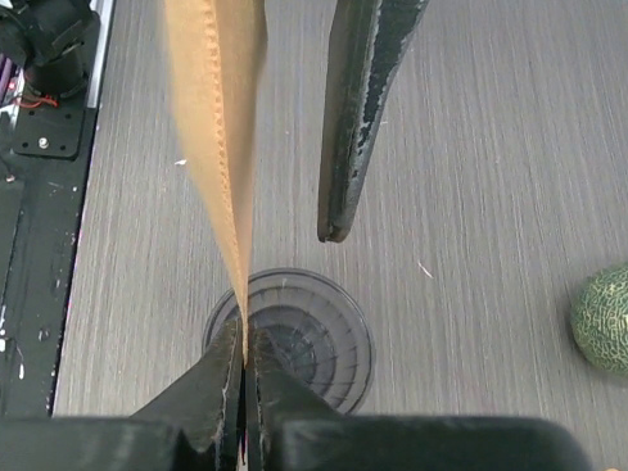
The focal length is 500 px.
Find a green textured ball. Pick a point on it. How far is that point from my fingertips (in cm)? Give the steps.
Where the fingertips would meet: pixel (244, 337), depth ~ 14.9 cm
Green textured ball: pixel (618, 303), depth ~ 46.0 cm
Forward = object depth - fingertip depth = 46.0 - 14.9 = 31.1 cm
Right of the fingertips ~ 34.0 cm
Down from the fingertips ~ 0.7 cm
Straight-line distance = sqrt(forward**2 + right**2 + down**2) = sqrt(31.1**2 + 34.0**2 + 0.7**2) = 46.1 cm
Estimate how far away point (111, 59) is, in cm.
59.3
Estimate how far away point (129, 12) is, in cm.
61.6
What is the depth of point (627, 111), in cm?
64.5
